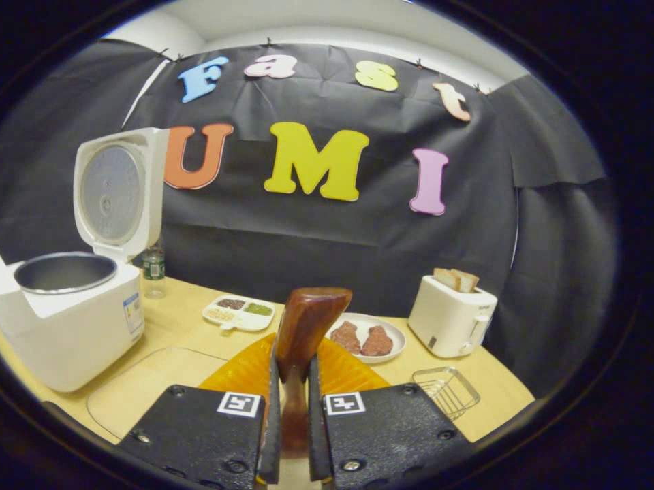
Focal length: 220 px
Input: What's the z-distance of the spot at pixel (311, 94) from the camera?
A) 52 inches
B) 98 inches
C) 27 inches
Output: C
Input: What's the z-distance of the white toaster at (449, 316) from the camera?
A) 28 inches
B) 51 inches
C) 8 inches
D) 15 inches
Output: D
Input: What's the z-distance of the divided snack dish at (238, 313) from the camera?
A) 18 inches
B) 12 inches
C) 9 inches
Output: A
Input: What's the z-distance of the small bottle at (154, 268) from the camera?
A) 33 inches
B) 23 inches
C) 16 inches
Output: C
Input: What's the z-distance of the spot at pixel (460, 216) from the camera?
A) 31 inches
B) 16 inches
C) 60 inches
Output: A
